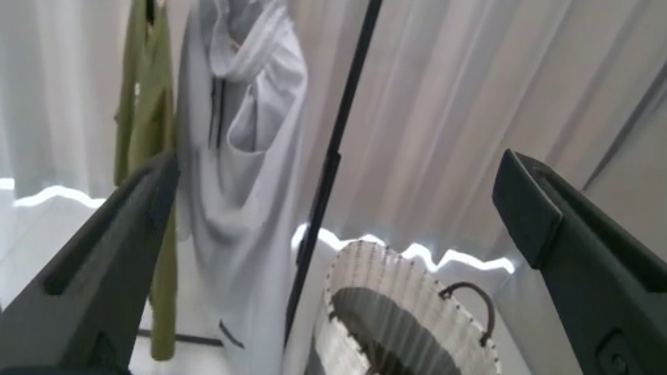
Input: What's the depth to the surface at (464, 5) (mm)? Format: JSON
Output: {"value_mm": 1272}
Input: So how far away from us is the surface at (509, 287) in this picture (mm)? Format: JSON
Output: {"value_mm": 1668}
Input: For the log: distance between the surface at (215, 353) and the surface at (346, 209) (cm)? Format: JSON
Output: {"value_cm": 75.3}
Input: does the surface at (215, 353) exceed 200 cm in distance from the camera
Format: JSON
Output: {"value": false}
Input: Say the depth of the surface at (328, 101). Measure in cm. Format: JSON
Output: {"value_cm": 143.8}
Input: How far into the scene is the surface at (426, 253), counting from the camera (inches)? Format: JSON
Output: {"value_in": 71.8}
